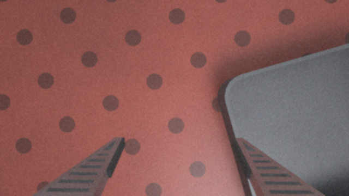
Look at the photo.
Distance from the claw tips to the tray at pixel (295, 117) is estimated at 178 millimeters.
